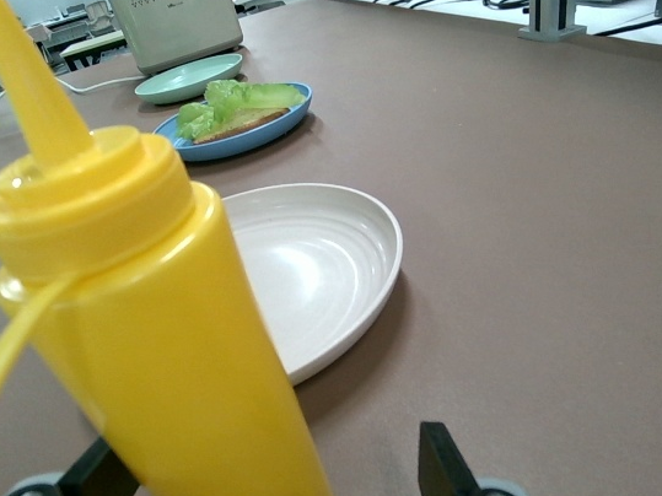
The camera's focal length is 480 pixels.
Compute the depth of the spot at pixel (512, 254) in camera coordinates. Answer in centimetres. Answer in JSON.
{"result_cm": 27.4}
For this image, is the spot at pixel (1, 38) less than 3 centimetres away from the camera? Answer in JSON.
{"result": false}
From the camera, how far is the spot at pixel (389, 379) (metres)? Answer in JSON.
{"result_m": 0.219}
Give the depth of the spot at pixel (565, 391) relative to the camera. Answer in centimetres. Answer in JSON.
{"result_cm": 19.6}
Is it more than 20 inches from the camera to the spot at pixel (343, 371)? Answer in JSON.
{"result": false}
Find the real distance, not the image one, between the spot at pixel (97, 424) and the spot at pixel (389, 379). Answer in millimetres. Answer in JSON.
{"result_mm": 147}
